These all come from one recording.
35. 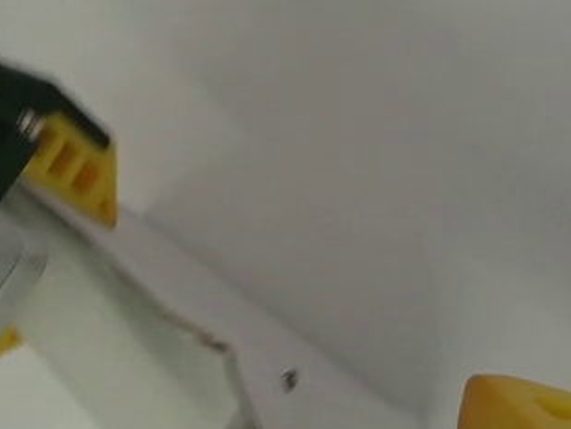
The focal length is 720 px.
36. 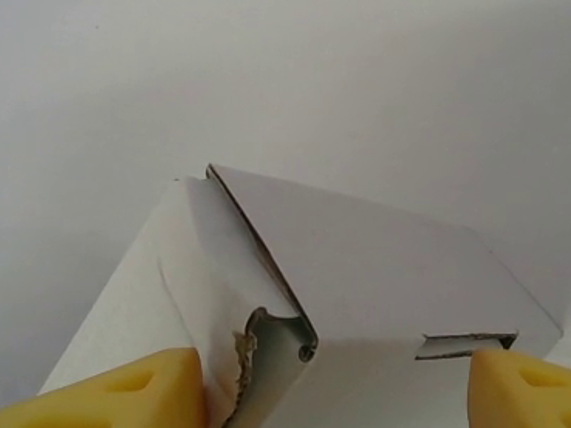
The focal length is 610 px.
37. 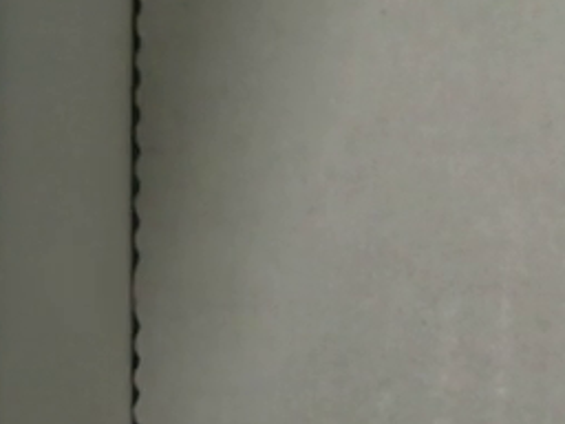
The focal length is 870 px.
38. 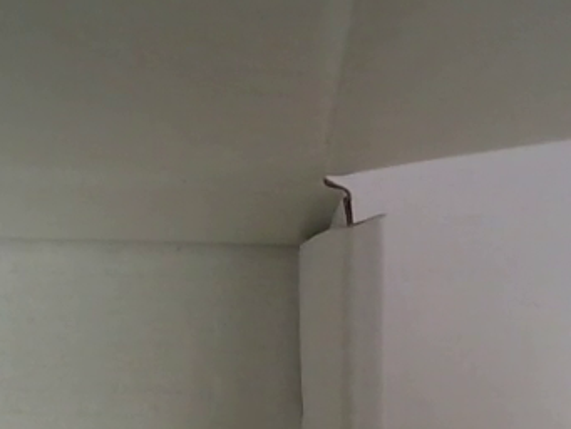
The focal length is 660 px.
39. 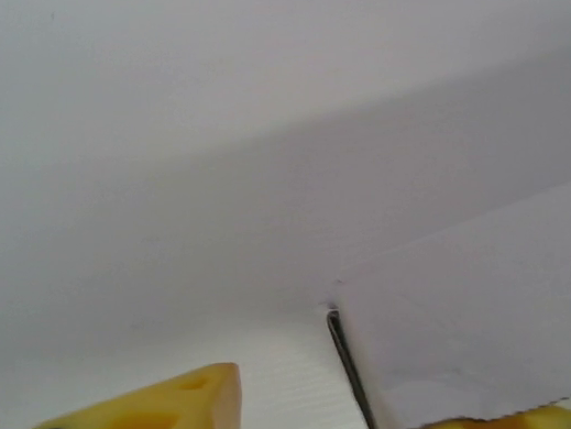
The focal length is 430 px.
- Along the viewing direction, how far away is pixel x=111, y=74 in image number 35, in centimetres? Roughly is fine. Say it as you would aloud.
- Thirty-eight centimetres.
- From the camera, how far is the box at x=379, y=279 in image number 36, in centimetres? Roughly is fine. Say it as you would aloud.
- Twelve centimetres.
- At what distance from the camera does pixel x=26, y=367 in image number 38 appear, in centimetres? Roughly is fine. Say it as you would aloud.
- Eleven centimetres.
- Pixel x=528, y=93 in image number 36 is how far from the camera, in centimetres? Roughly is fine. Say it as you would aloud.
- Seventeen centimetres.
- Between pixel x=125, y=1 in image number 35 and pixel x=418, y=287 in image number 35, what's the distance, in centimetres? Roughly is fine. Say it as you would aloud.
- Twenty-four centimetres.
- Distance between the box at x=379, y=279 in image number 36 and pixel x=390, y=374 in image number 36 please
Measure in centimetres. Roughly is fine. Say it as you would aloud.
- Two centimetres.
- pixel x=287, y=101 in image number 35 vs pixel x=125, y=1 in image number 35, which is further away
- Pixel x=125, y=1 in image number 35.
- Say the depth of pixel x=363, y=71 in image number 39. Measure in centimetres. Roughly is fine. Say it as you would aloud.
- Twenty-one centimetres.
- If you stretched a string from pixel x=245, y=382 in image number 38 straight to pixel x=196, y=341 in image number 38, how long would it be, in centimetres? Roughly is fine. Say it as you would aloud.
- One centimetre.
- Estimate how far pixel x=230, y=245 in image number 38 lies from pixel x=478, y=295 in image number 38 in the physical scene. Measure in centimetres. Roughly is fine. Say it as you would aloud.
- Four centimetres.
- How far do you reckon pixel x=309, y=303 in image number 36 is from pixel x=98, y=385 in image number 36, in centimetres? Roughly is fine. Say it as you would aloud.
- Three centimetres.
